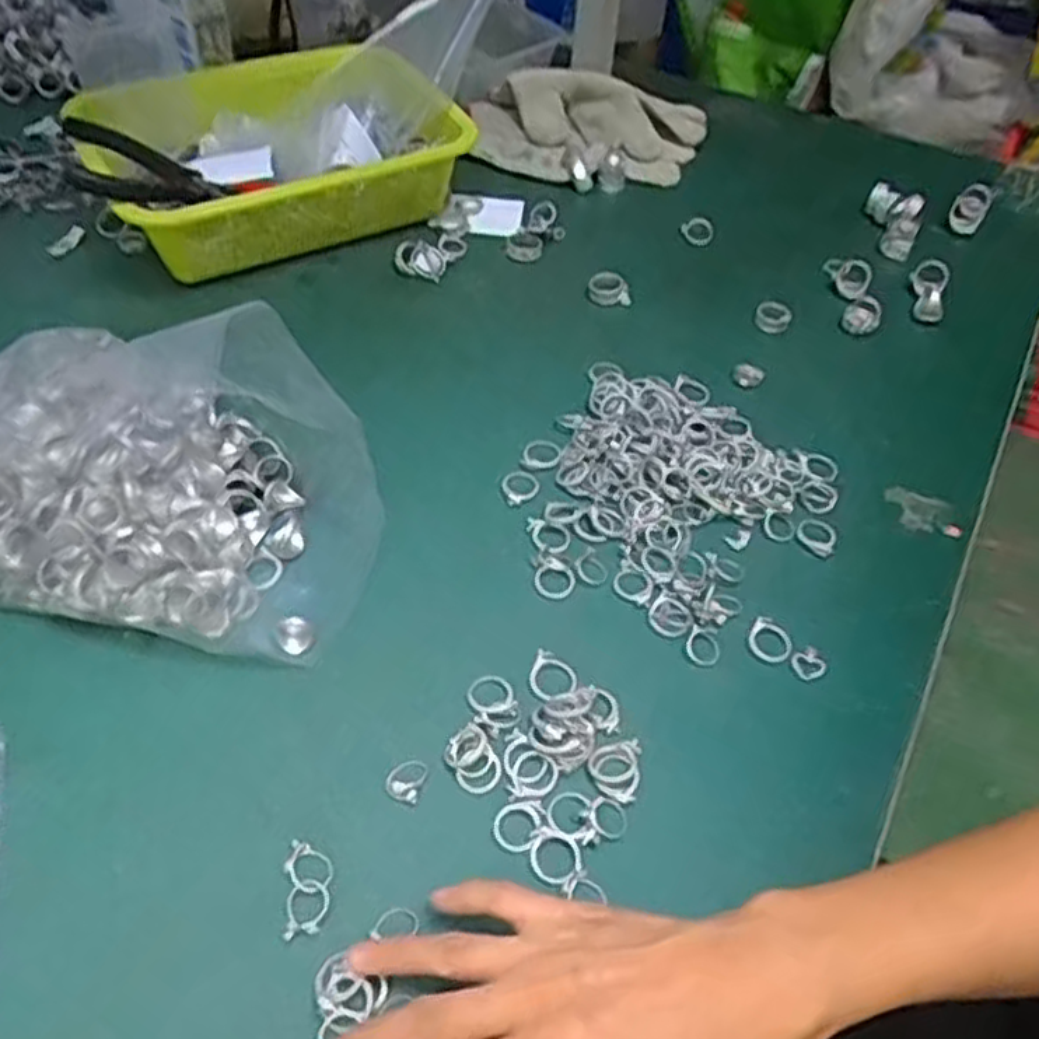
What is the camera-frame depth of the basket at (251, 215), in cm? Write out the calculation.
Edges: (110, 208), (477, 132)
True span across the view ≈ 29.3 cm
Span in pixels = √((477 - 110)² + (208 - 132)²) = 375 px
Focal length ≈ 920 px
Depth = focal length · true span / span in pixels = 920 · 29.3 / 375 = 71.9 cm
